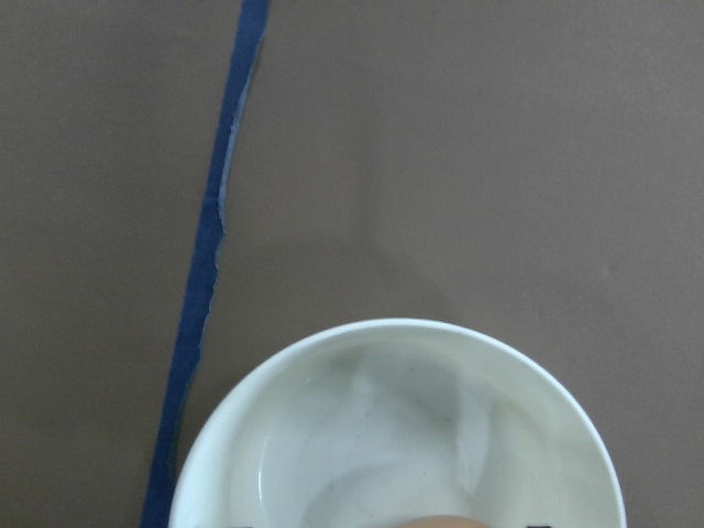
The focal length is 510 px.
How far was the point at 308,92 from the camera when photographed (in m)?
0.180

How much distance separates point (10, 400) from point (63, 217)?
0.066 metres

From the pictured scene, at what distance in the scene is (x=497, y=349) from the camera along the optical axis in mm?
168

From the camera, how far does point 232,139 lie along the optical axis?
0.179 metres

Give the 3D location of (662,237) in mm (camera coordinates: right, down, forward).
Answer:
(111, -11, 183)

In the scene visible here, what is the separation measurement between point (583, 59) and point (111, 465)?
21.9 centimetres

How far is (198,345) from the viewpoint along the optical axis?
17.8 centimetres

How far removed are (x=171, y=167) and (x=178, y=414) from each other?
0.282 ft

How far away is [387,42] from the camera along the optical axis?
0.180 m

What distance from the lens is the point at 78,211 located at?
0.177 m

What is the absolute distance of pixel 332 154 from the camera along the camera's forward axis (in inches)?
7.09

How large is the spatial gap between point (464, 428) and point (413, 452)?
0.064 ft

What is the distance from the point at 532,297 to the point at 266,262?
0.095 m

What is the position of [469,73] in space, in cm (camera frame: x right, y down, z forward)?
(4.1, -6.9, 18.1)

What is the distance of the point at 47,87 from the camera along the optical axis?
177 millimetres

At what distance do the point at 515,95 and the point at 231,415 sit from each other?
14.6cm

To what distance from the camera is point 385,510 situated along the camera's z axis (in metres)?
0.175

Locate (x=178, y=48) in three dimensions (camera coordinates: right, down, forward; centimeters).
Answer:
(-6.1, -7.6, 17.8)
